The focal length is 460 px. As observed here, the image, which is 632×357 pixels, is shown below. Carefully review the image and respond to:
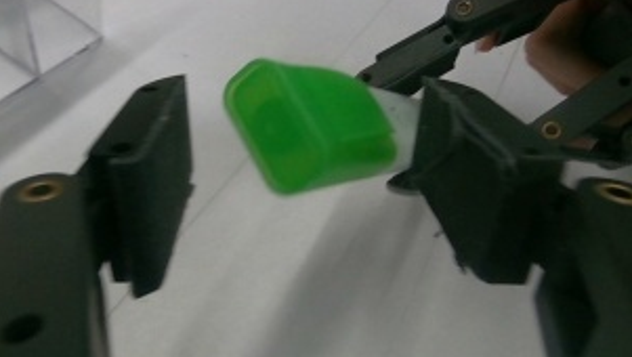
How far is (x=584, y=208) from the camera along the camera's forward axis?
0.240ft

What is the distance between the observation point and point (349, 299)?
0.189m

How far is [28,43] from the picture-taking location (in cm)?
17.8

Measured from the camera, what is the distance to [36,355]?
49mm

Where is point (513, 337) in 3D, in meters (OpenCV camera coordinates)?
(0.083, 0.067, 0.206)

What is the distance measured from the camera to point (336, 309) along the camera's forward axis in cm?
18.5

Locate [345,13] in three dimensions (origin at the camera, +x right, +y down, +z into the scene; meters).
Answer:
(0.019, -0.109, 0.299)

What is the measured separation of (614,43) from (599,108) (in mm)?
50

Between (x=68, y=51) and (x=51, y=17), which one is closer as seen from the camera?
(x=51, y=17)

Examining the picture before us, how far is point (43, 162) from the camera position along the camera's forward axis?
0.176 m

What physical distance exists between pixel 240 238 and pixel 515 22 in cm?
12.7

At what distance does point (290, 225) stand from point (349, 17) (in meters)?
0.163

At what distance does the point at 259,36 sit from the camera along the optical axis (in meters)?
0.259

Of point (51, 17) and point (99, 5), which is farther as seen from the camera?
point (99, 5)

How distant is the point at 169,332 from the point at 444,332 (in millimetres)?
110

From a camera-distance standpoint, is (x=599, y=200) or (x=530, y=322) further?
(x=530, y=322)

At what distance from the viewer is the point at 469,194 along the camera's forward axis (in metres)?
0.090
